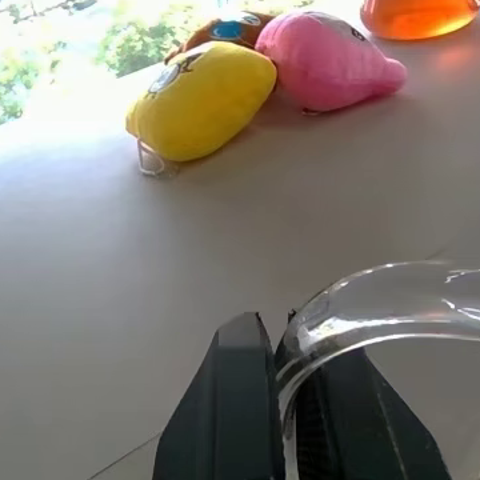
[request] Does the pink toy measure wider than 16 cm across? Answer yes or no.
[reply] No.
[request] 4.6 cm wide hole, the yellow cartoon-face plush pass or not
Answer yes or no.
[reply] No.
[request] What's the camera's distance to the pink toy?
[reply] Roughly 34 cm.
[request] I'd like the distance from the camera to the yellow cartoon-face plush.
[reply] Roughly 32 cm.
